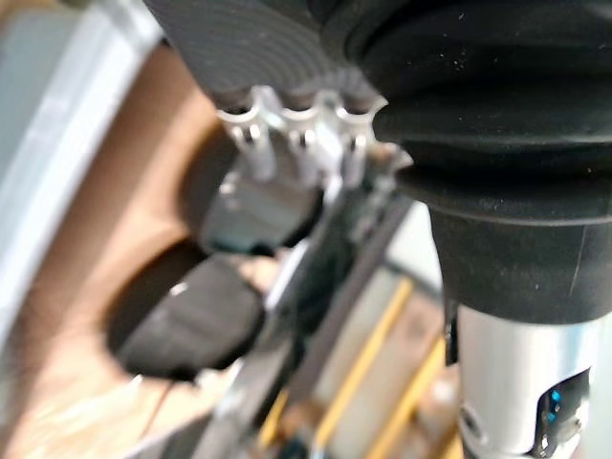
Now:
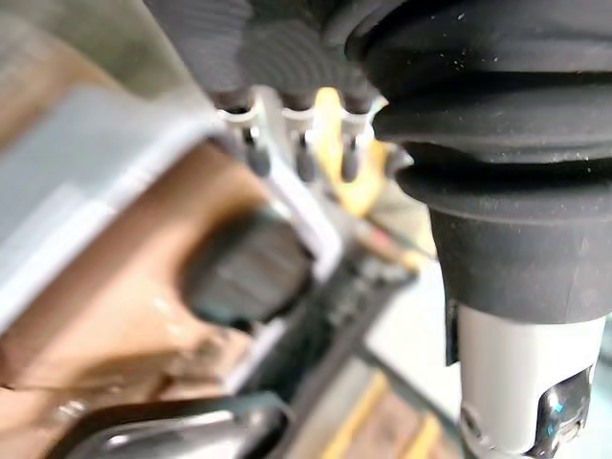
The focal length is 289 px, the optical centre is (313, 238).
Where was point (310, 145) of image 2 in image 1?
on the gripper
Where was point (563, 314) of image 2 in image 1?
on the gripper
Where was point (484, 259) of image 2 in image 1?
on the gripper
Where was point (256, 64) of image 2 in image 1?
on the gripper
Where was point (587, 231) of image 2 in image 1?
on the gripper
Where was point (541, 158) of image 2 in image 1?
on the gripper
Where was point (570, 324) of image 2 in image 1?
on the gripper
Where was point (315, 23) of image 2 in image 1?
on the gripper
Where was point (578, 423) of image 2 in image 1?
on the gripper
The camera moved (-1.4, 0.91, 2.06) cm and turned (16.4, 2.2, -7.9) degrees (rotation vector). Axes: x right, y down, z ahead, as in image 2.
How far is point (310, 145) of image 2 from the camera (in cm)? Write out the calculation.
Match in image 1: it moves with the camera, so can't triangulate
Estimated depth ≈ 16.0 cm
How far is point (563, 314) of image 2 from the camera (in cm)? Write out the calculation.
Match in image 1: it moves with the camera, so can't triangulate
Estimated depth ≈ 6.5 cm
